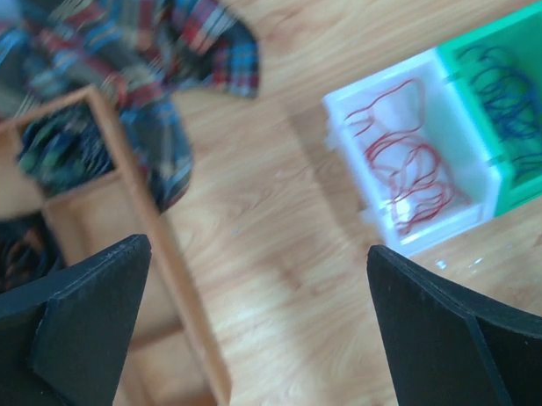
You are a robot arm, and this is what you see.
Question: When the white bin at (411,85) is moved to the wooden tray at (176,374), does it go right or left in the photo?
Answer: Left

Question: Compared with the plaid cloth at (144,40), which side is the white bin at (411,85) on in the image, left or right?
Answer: Right

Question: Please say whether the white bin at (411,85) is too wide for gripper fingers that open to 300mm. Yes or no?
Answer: No

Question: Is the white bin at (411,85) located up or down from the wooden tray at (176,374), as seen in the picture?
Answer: Up

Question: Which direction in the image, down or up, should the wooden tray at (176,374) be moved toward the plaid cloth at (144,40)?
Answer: Up

